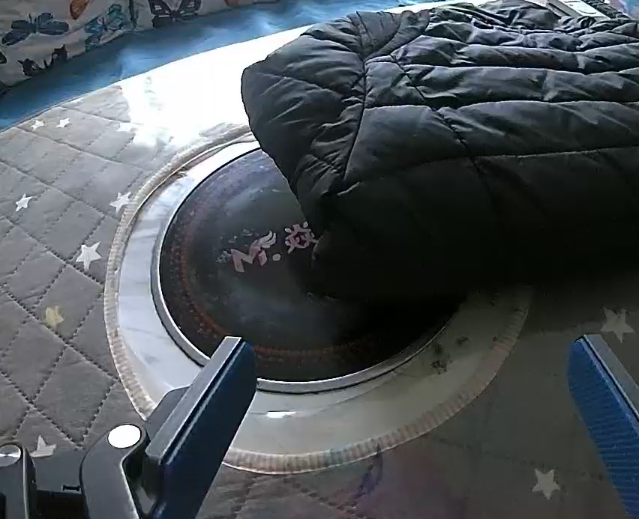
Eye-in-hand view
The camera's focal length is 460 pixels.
### What is the distance between the camera and the spot at pixel column 516, row 120, in cm? Round it. Tell me briefly.
Around 30 cm.

### What depth would a depth sensor at the camera report for the spot at pixel column 73, row 150, in cm? Round it. Tell me briefly.
The camera is 56 cm from the spot at pixel column 73, row 150.

### Is the spot at pixel column 599, row 501 nearer the camera than the spot at pixel column 534, row 279, or is it the reverse? Tell me briefly.
The closer one is the spot at pixel column 599, row 501.

### distance from camera to the spot at pixel column 381, row 101, in cm? Round it. Tell me briefly.
Roughly 32 cm.

### Say the depth of the spot at pixel column 444, row 488. I need it in cm. Round it. Tell me briefly.
Around 27 cm.

### What distance separates the spot at pixel column 534, row 279 from the spot at pixel column 444, row 488, in cm? Round it. Tell me briefly.
It comes to 17 cm.

### Give the depth of the spot at pixel column 578, row 440 relative to the camera. I need it in cm. Round it. Tell me briefly.
Roughly 27 cm.

